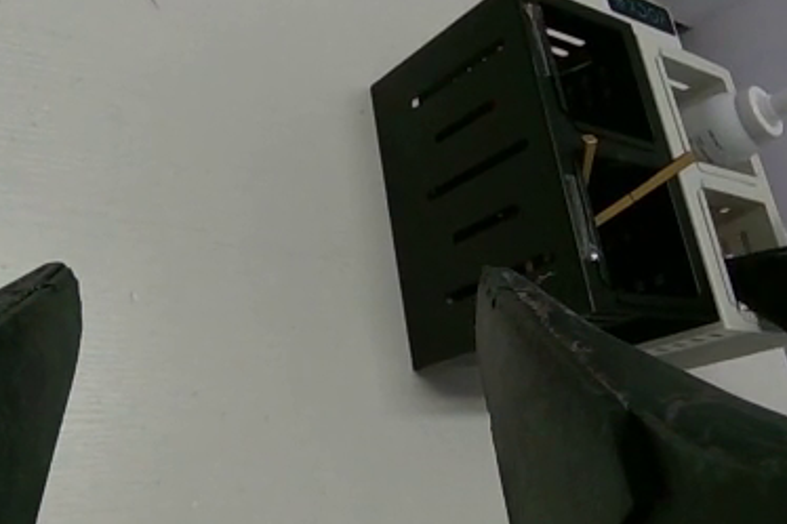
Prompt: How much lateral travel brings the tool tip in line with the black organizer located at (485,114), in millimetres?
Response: About 104 millimetres right.

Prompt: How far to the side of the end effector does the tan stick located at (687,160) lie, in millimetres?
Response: My estimate is 215 millimetres right.

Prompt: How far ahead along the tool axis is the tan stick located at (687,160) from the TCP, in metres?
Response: Still 0.220 metres.

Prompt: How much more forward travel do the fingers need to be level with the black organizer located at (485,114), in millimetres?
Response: The black organizer located at (485,114): 241 millimetres.

